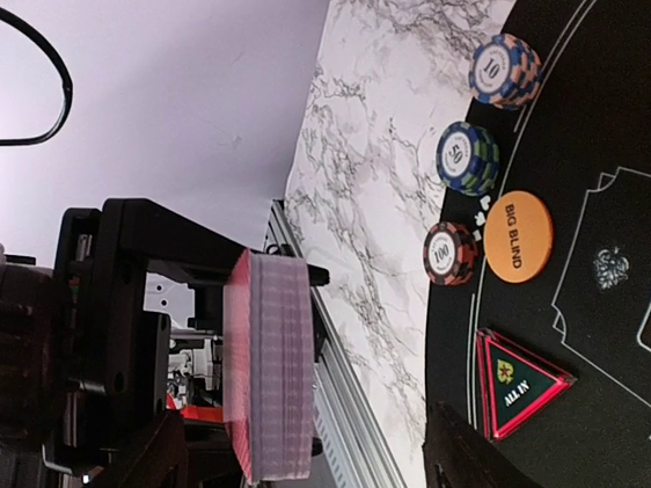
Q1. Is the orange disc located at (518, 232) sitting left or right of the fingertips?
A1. Right.

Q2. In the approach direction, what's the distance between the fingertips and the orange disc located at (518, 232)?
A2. 0.109 metres.

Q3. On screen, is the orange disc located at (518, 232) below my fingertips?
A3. No.

